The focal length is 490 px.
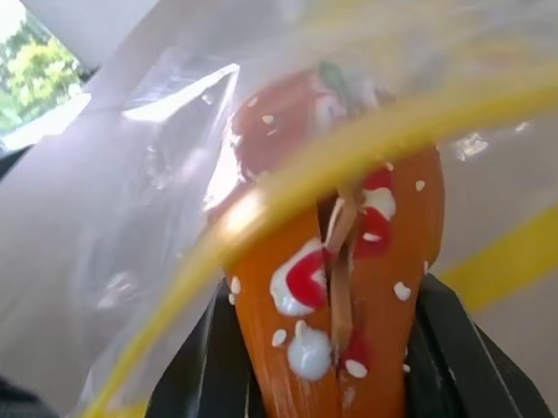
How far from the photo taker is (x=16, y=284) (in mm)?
358

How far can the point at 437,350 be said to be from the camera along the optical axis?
62 millimetres

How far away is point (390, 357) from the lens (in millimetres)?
60

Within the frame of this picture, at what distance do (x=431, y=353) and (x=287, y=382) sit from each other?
0.063 feet

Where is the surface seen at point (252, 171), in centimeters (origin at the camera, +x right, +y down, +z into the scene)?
(-0.4, -0.5, 7.1)

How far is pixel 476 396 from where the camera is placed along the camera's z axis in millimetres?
56

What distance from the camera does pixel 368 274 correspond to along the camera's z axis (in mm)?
61

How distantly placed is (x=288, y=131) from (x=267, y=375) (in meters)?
0.035

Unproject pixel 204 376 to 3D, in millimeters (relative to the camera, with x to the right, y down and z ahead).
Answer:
(-9, 21, 59)

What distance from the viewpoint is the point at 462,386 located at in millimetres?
57

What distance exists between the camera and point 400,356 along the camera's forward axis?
0.061m

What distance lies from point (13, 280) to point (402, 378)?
0.379 m

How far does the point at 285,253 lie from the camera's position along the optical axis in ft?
0.203

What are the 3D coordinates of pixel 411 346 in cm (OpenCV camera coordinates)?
(1.7, 1.8, 6.3)

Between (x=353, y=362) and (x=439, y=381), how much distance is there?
11 mm

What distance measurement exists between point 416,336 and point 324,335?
1.3 centimetres

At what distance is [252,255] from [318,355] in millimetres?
15

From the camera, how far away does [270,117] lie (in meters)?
0.078
